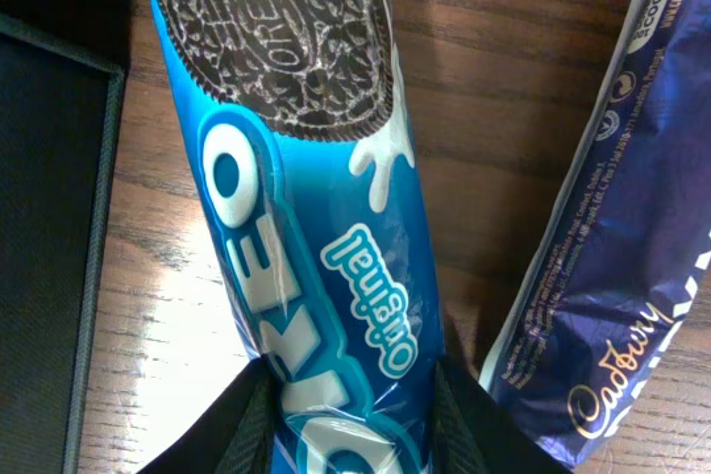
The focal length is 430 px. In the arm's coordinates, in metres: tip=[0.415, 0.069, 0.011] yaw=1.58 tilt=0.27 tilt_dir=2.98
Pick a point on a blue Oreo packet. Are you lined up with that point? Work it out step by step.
Blue Oreo packet: pixel (310, 225)
Spot straight below the gripper: (344, 391)
Offset right in the image ≈ -0.007 m
Offset up in the image ≈ 0.039 m
Image right, in the arm's axes = (cos(yaw), sin(yaw)) = (cos(1.58), sin(1.58)) = (-0.009, 1.000)
Image up, in the arm's axes = (-sin(yaw), cos(yaw)) = (-1.000, -0.009)
Move = offset right · image right + offset up · image up = -0.007 · (-0.009, 1.000) + 0.039 · (-1.000, -0.009) = (-0.039, -0.007) m
Goal = tip + move = (0.415, 0.069) + (-0.039, -0.007) = (0.376, 0.062) m
Distance to move = √((-0.039)² + (-0.007)²) = 0.040 m
Lined up (within 0.02 m)? 0.040 ≥ 0.02, so no
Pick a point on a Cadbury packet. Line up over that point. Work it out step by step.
Cadbury packet: pixel (645, 250)
Spot straight below the gripper: (344, 391)
Offset right in the image ≈ 0.064 m
Offset up in the image ≈ 0.032 m
Image right, in the arm's axes = (cos(yaw), sin(yaw)) = (cos(1.58), sin(1.58)) = (-0.009, 1.000)
Image up, in the arm's axes = (-sin(yaw), cos(yaw)) = (-1.000, -0.009)
Move = offset right · image right + offset up · image up = 0.064 · (-0.009, 1.000) + 0.032 · (-1.000, -0.009) = (-0.033, 0.064) m
Goal = tip + move = (0.415, 0.069) + (-0.033, 0.064) = (0.382, 0.133) m
Distance to move = √((-0.033)² + 0.064²) = 0.072 m
Lined up before moving (within 0.02 m)? 0.072 ≥ 0.02, so no
